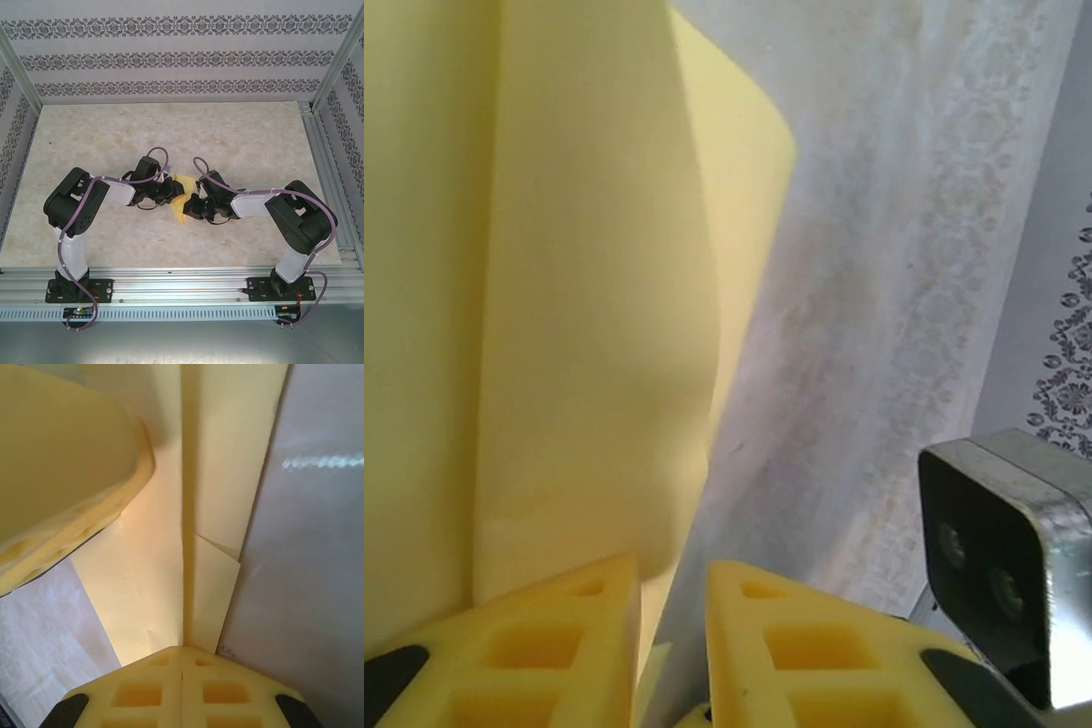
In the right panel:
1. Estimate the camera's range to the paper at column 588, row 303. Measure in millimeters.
84
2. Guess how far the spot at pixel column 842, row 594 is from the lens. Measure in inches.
10.5
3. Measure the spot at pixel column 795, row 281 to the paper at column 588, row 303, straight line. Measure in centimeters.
6.5
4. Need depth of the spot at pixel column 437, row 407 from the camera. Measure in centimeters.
6.4
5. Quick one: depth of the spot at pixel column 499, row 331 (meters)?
0.072
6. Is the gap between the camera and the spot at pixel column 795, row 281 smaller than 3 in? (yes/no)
no
